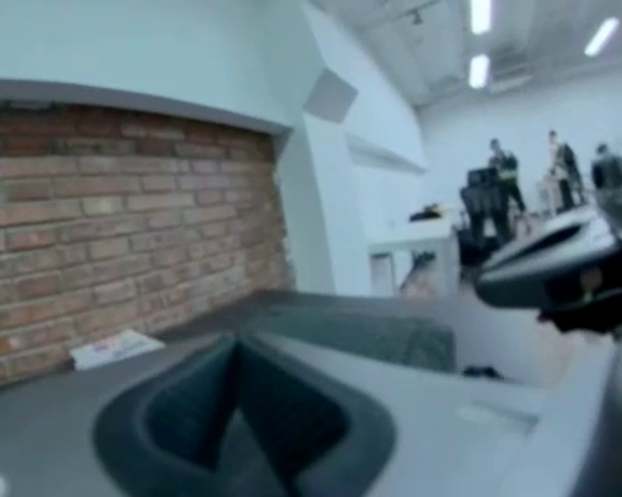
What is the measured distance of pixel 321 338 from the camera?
30.4 cm

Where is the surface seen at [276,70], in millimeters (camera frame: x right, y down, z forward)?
(-115, -825, 987)

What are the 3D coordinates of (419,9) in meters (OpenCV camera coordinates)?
(1.488, -2.629, 2.166)

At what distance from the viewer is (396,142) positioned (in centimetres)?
271.5

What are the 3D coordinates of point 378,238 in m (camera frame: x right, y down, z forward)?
(0.486, -0.066, 1.859)

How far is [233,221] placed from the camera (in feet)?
2.90

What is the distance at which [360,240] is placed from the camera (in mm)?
1345

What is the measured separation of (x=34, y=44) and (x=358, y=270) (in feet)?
4.80

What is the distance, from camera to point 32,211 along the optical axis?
333 mm

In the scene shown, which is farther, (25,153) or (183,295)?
(183,295)

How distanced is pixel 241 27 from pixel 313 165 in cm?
70.2

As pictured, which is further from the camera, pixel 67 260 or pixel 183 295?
pixel 183 295

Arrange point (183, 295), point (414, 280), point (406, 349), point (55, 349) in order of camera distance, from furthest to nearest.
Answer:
1. point (414, 280)
2. point (183, 295)
3. point (55, 349)
4. point (406, 349)

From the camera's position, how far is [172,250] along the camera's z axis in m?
0.66

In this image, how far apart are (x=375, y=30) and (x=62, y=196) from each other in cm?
362.2

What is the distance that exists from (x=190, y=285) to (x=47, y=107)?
0.67 meters

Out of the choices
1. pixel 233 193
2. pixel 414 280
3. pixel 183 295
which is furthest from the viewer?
pixel 414 280

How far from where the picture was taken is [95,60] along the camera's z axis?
335mm

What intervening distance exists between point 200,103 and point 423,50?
4026 mm

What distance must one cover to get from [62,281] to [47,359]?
19.8 centimetres

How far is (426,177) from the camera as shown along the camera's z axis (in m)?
4.65

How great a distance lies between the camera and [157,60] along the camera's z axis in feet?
1.58
